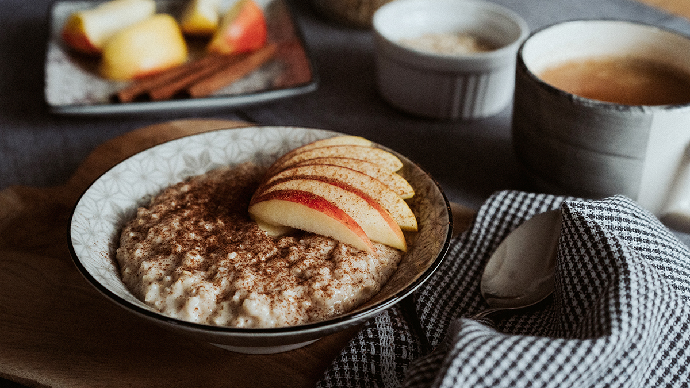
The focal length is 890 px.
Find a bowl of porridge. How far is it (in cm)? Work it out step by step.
Pixel: (225, 253)
Edge pixels: (71, 223), (435, 267)
Span in pixels = √((435 - 71)² + (267 - 223)²) = 367 px
Actual span ≈ 15.5 cm
Distance = focal length · actual span / span in pixels = 890 · 15.5 / 367 = 37.6 cm
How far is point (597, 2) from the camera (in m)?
0.684
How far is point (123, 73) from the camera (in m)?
0.560
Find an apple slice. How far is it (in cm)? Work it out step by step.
Pixel: (355, 182)
Edge pixels: (286, 168), (415, 218)
Span in pixels = √((415 - 286)² + (218 - 168)²) = 138 px
Actual span ≈ 6.2 cm
Distance = focal length · actual span / span in pixels = 890 · 6.2 / 138 = 40.0 cm
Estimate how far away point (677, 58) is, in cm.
46.4
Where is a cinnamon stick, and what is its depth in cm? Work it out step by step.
Pixel: (164, 78)
Edge pixels: (117, 97), (219, 56)
Span in pixels = √((219 - 117)² + (97 - 56)²) = 110 px
Actual span ≈ 6.9 cm
Distance = focal length · actual span / span in pixels = 890 · 6.9 / 110 = 55.8 cm
